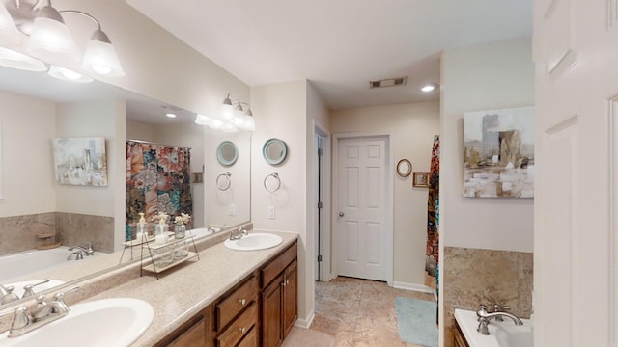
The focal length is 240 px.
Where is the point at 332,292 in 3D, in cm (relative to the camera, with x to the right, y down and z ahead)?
(29, 148, 296)

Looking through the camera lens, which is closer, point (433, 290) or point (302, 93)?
point (302, 93)

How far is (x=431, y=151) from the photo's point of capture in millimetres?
2943

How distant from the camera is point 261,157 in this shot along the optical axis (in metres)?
2.43

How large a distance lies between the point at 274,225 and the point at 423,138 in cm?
209

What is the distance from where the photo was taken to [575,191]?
1.51 ft

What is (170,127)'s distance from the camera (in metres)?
1.69

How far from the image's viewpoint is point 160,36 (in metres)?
1.56

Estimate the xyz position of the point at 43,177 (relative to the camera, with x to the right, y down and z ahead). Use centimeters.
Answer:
(-122, 2, 110)

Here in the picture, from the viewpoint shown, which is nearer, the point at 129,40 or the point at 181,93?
the point at 129,40

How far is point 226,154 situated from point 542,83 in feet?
7.10

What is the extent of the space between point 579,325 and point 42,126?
186 cm

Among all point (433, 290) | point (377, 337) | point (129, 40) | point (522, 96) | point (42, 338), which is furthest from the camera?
point (433, 290)

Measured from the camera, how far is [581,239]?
0.43m

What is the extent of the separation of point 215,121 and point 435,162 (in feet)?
7.38

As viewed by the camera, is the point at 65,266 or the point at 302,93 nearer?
the point at 65,266

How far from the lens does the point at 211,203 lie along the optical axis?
2.07 m

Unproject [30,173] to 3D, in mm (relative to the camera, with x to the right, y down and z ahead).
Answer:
(-1224, -2, 1050)

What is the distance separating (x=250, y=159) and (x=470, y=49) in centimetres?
206

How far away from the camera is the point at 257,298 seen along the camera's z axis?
63.9 inches

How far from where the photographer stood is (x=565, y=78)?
0.51 m

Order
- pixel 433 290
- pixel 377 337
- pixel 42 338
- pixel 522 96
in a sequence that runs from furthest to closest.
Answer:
1. pixel 433 290
2. pixel 377 337
3. pixel 522 96
4. pixel 42 338

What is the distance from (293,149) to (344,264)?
6.43 feet
